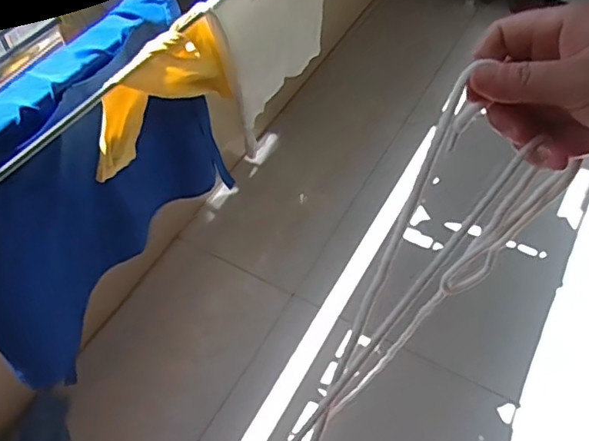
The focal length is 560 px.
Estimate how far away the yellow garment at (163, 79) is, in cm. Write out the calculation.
Opposite edges: (207, 16), (98, 180)
Actual size ≈ 28.2 cm
Size in the image = √((207 − 98)² + (180 − 16)²) = 197 px
Depth = focal length × actual size ÷ size in the image = 560 × 28.2 ÷ 197 = 80.2 cm
